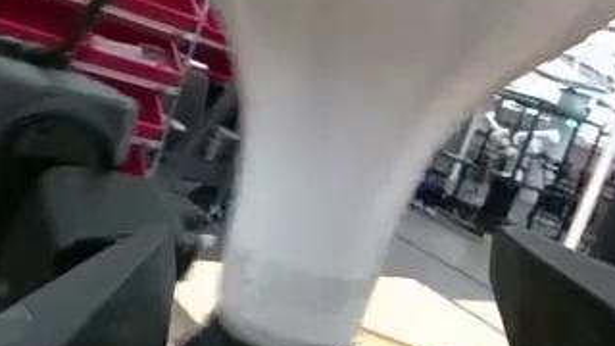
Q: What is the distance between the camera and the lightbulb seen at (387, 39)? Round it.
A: 0.11 m.
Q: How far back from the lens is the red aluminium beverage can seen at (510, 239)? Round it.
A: I can't see the red aluminium beverage can here.
